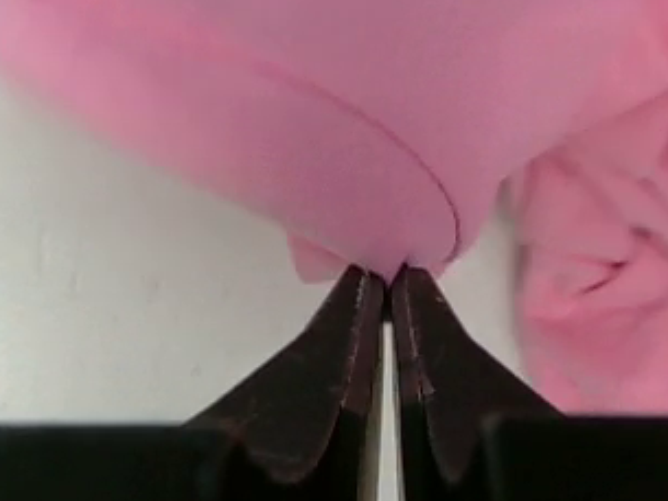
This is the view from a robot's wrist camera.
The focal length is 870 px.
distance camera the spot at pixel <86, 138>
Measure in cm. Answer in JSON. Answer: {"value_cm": 25.1}
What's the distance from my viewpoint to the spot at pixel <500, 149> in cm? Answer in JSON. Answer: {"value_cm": 20.2}
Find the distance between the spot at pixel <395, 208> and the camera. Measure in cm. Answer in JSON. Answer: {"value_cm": 18.2}
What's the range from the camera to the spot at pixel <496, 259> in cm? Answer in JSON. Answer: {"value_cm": 31.7}
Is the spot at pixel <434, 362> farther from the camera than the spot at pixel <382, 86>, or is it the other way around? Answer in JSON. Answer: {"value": "spot at pixel <382, 86>"}
